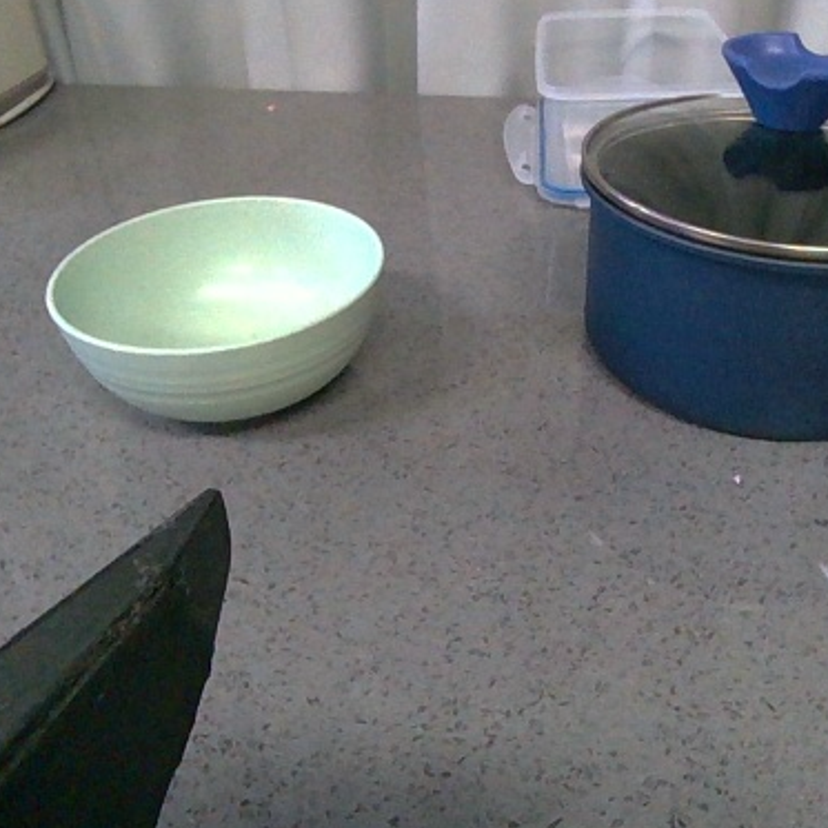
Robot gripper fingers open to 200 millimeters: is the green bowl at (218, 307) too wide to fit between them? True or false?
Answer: False
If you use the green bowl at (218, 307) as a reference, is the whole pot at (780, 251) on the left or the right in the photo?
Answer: Right
